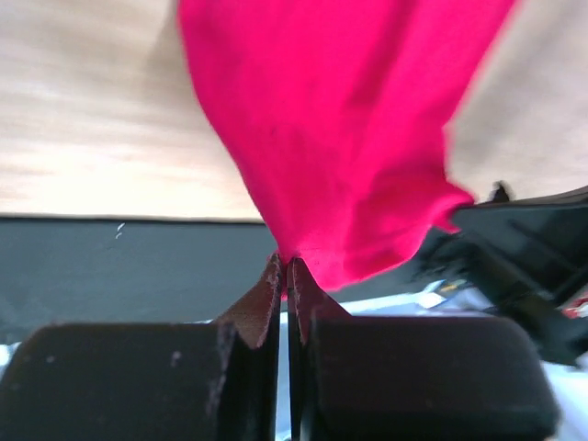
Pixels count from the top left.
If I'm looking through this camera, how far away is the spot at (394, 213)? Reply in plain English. The depth is 252 mm.
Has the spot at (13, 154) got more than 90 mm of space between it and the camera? yes
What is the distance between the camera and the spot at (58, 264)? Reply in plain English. Approximately 207 mm.
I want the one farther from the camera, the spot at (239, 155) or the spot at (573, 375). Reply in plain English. That's the spot at (573, 375).
